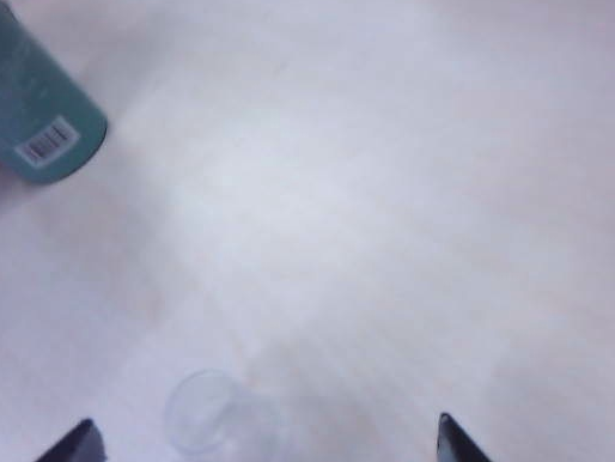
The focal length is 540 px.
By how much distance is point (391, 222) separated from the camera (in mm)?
173

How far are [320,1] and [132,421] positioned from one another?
7.53 inches

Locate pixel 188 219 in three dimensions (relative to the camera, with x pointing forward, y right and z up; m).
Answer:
(0.201, -0.044, 0.004)

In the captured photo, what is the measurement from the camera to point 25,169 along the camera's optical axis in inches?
8.90

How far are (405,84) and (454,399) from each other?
0.386ft

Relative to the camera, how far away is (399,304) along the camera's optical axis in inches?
6.17

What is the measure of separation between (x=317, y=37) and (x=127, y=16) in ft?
0.404

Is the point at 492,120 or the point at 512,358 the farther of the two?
the point at 492,120

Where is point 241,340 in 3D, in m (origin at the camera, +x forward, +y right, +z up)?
(0.167, -0.020, -0.033)

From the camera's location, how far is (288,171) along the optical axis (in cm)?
19.8

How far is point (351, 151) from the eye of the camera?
0.637 feet

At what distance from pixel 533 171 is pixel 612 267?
0.038 meters

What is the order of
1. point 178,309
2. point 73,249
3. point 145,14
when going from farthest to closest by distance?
1. point 145,14
2. point 73,249
3. point 178,309

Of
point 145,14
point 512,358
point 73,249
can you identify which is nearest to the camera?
point 512,358

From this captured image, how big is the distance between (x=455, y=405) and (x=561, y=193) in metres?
0.070

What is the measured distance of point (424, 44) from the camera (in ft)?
0.693

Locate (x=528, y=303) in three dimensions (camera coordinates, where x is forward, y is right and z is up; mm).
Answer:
(145, 59, -19)

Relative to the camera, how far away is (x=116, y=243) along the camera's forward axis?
206mm

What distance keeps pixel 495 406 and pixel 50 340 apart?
0.477 feet

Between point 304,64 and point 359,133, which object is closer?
point 359,133

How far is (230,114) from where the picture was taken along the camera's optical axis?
0.225 m

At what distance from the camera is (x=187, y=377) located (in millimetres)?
166

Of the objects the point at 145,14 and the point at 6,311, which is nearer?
the point at 6,311
